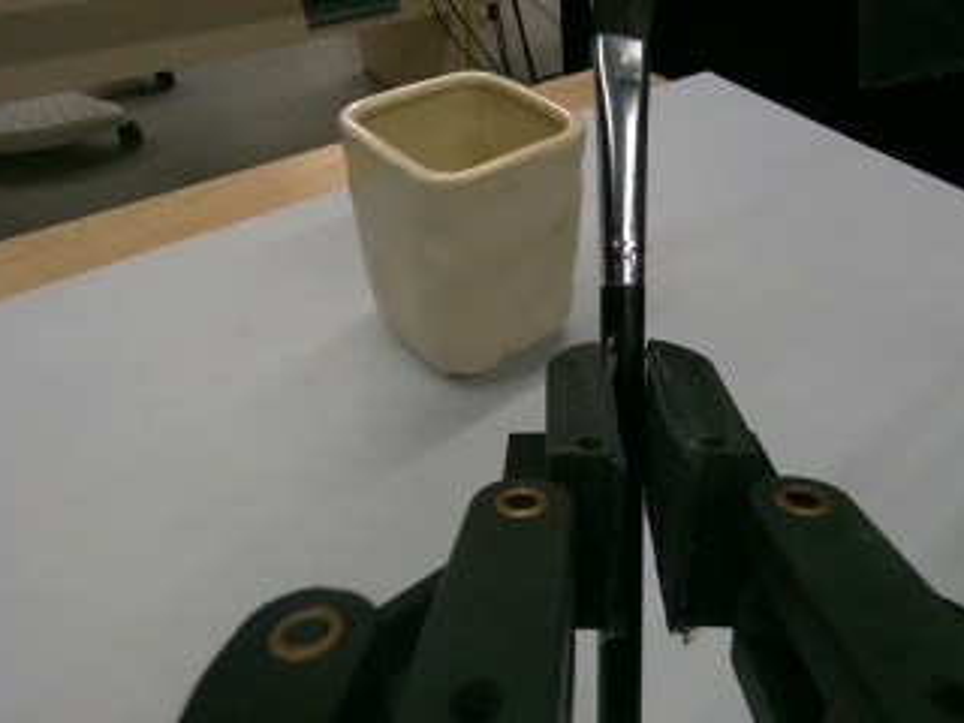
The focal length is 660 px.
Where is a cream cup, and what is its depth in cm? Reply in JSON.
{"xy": [465, 212], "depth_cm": 23.8}
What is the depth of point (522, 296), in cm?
28.7
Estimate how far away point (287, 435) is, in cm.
28.2
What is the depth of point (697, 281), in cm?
37.0
